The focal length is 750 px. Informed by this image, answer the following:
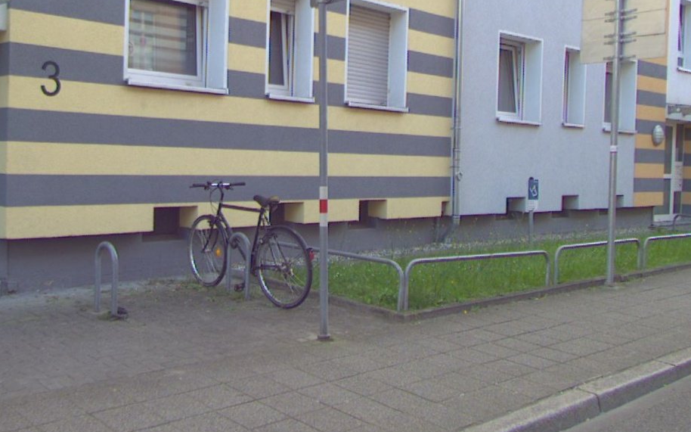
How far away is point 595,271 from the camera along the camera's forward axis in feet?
30.6

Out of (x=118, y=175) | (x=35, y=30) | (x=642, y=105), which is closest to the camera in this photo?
(x=35, y=30)

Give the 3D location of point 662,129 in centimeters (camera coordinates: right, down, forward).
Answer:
(622, -168, 1583)

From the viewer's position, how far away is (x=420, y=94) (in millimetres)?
10567

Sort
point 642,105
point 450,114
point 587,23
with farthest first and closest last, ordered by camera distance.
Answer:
point 642,105 > point 450,114 > point 587,23

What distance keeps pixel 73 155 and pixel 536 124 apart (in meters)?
8.30

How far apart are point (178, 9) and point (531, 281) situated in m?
4.77

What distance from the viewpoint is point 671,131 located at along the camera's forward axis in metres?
17.4

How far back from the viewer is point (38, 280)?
6624 mm

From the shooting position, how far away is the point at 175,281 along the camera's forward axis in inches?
289

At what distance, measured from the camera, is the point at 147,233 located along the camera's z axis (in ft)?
25.2

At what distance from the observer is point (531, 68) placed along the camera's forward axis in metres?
13.0

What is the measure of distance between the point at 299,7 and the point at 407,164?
8.73 ft

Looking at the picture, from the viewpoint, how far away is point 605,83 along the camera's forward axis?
14.1m

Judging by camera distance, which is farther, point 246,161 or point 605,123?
point 605,123

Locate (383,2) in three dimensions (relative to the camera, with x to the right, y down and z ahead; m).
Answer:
(0.49, -2.74, 10.03)

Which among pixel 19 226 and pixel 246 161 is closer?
pixel 19 226

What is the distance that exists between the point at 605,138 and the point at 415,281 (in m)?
8.23

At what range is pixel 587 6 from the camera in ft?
30.4

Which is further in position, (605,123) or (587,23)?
(605,123)

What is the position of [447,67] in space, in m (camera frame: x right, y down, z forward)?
(1.43, -2.06, 11.01)

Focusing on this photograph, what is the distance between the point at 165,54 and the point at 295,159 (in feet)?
6.44

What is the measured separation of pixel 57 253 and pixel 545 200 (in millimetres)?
8712
